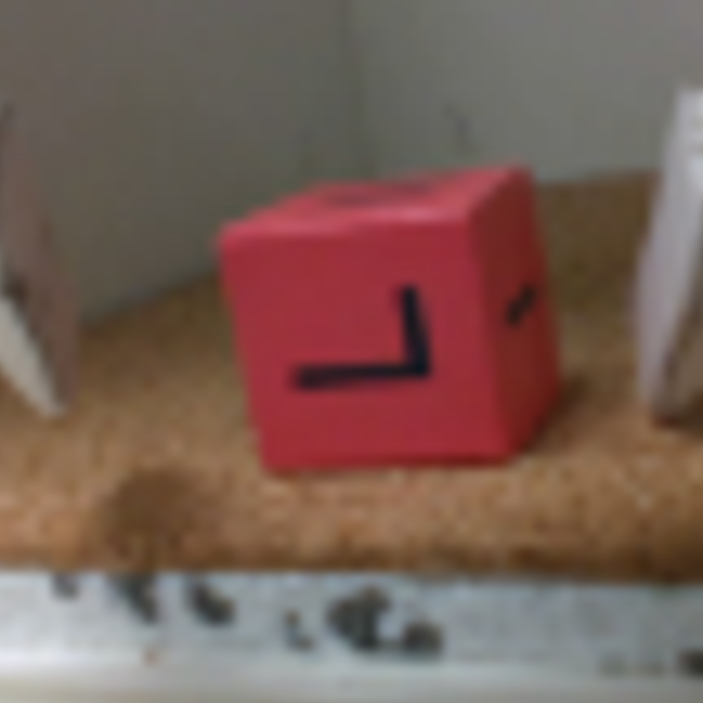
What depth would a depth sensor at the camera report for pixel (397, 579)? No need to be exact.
~15cm.
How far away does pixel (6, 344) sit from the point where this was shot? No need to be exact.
~19cm.
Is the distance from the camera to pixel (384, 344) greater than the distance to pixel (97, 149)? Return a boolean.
False
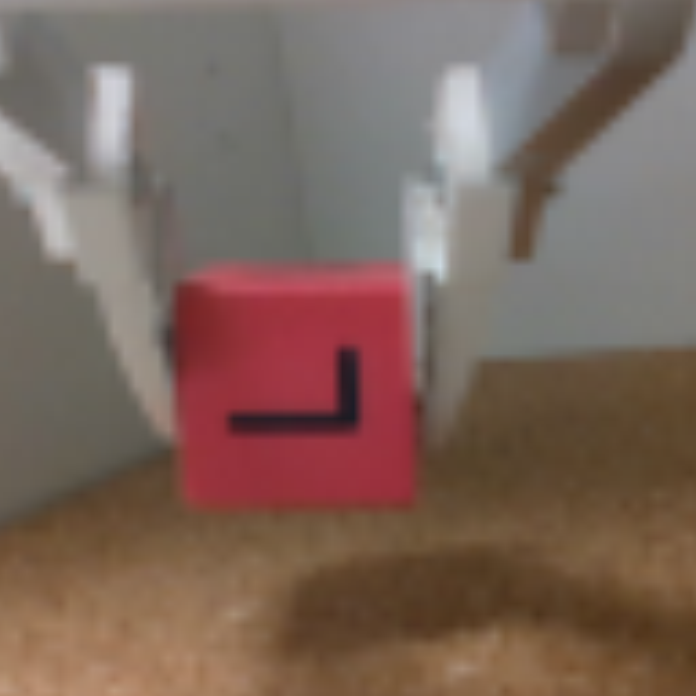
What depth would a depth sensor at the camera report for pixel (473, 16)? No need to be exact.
~42cm.
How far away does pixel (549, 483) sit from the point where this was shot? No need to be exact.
~25cm.
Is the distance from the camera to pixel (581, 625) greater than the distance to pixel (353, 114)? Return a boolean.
False
